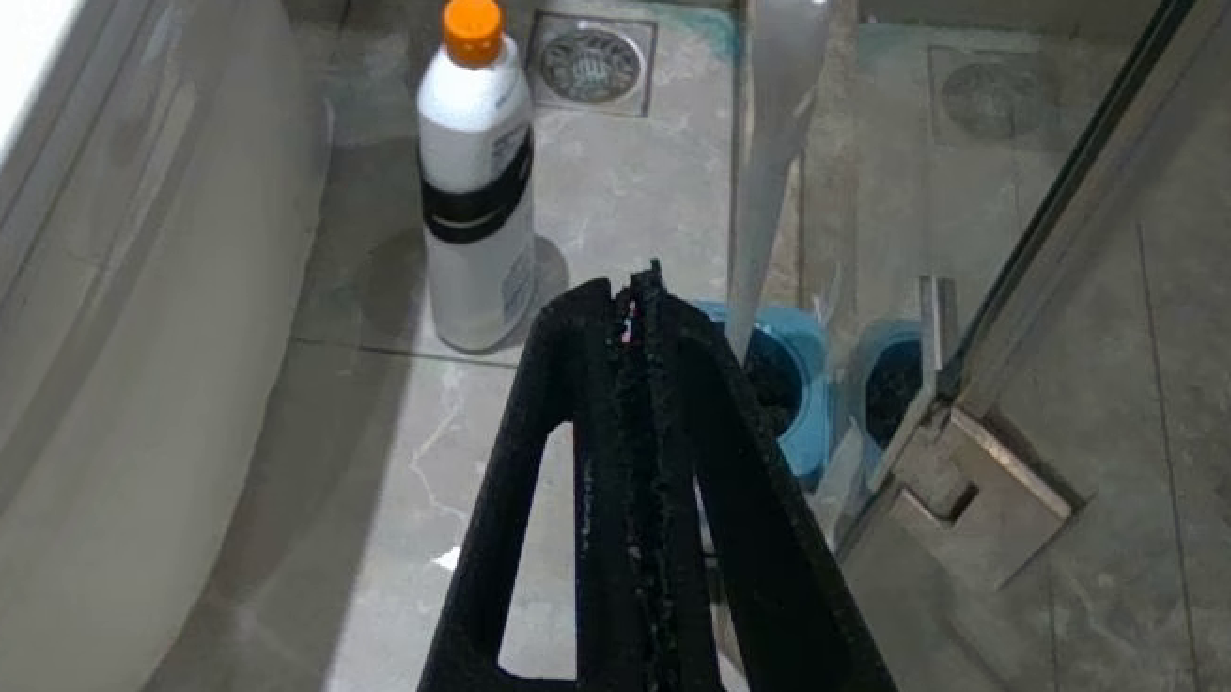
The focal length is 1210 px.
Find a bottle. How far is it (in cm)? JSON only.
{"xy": [476, 94], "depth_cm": 64.3}
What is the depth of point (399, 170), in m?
0.91
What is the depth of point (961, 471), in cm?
44.1
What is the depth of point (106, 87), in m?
0.42
